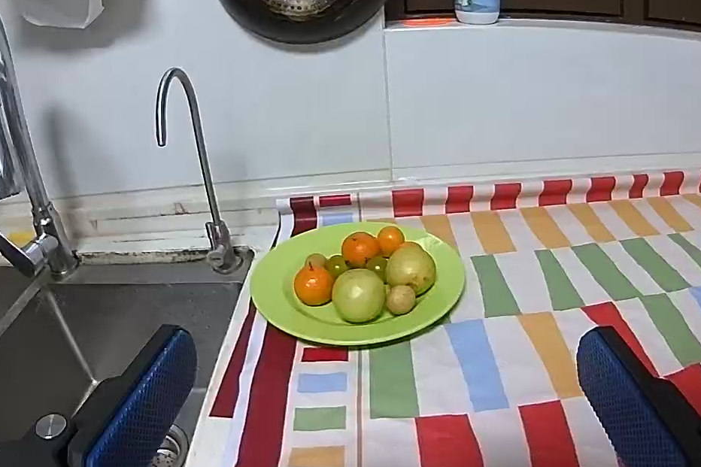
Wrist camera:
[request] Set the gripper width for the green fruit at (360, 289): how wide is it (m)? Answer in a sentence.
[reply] The green fruit at (360, 289) has a width of 0.05 m.
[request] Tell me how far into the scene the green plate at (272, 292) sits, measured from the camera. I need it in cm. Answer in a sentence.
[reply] Measured from the camera, the green plate at (272, 292) is 44 cm away.
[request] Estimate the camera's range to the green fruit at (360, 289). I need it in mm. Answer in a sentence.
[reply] The distance between the lens and the green fruit at (360, 289) is 401 mm.
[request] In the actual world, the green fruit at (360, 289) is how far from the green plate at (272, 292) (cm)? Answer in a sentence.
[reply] A string stretched from the green fruit at (360, 289) to the green plate at (272, 292) would measure 10 cm.
